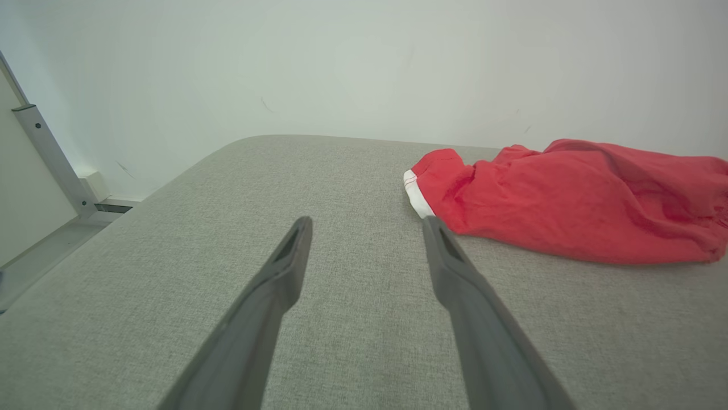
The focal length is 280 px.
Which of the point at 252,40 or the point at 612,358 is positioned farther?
the point at 252,40

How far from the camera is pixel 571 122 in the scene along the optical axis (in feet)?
1.891

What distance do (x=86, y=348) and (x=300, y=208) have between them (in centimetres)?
20.3

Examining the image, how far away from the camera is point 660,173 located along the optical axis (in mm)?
224

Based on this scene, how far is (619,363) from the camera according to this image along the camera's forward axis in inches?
7.00

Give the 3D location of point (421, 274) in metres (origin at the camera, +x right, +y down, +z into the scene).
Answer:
(0.049, 0.048, 0.231)

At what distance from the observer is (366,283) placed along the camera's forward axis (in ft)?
0.745

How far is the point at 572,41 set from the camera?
50.3 cm

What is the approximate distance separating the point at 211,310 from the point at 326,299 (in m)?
0.089

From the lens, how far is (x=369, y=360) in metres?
0.185

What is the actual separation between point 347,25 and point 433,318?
1.832 ft

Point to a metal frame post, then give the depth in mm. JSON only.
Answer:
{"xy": [50, 159], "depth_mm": 659}

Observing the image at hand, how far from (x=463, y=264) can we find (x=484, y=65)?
0.593 m

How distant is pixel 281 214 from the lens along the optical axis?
29.5cm

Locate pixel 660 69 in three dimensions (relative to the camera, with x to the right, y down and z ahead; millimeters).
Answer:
(580, -286, 503)

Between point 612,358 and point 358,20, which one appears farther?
point 358,20

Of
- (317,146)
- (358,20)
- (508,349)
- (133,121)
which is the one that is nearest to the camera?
(508,349)

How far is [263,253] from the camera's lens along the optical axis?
0.253 m
